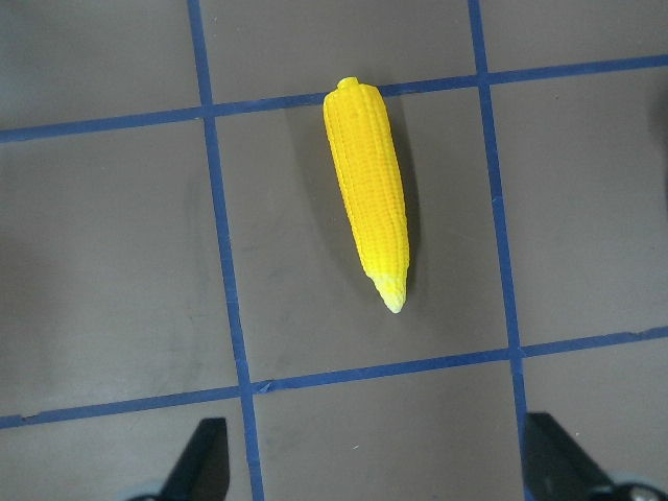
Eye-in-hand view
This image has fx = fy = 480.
Query: The corn at (356, 114): how far above or below the gripper axis, as the wrist camera sees it in millimetres?
Result: 138 millimetres up
Query: depth of the corn at (356, 114)
(in millimetres)
Result: 358 millimetres
